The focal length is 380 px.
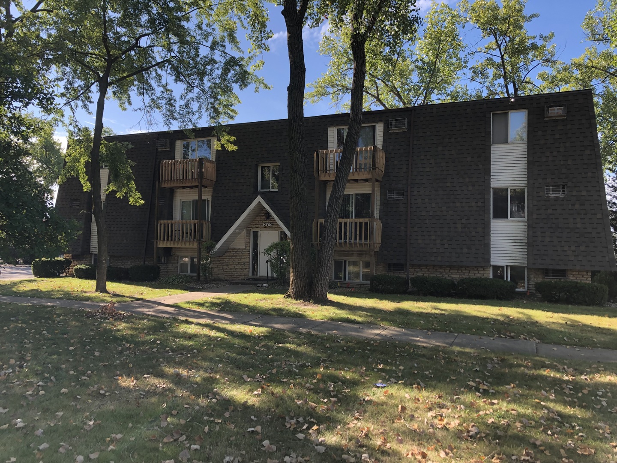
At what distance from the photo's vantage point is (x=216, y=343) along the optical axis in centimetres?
681

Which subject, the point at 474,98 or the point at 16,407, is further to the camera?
the point at 474,98

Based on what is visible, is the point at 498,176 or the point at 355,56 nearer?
the point at 355,56

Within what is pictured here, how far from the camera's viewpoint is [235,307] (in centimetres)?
1059

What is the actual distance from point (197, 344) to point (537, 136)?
1405 cm

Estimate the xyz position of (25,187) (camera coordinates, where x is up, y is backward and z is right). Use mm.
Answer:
(1031, -8867, -6567)

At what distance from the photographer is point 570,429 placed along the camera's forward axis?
12.6ft

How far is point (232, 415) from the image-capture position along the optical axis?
4.05 m

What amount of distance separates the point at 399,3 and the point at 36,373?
12.4 m

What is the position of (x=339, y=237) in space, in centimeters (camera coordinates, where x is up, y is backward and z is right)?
(-25, -1562, 129)

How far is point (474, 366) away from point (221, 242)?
13397 millimetres

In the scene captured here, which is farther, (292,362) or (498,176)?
(498,176)

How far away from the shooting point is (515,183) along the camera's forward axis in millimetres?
14547

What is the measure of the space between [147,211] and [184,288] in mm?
6365

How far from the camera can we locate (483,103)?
15.1 meters

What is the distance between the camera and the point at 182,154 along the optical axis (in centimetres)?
1984

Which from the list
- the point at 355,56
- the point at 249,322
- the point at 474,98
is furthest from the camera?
the point at 474,98

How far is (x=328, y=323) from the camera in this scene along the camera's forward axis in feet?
28.5

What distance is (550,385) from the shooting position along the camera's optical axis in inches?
201

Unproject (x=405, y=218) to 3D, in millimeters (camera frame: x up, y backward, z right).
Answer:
(517, -15602, 3968)

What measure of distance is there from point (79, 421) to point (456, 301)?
37.3 feet

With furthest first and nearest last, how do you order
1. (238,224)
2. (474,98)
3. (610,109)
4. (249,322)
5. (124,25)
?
1. (474,98)
2. (610,109)
3. (238,224)
4. (124,25)
5. (249,322)

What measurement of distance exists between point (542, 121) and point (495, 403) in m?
13.3
